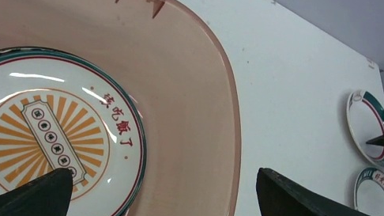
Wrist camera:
The forward offset of the plate at 40,137 from the gripper's fingertips along the gripper's pointing direction is 0.120 m.
Aligning the TCP with the plate at 40,137 requires a shift to the left.
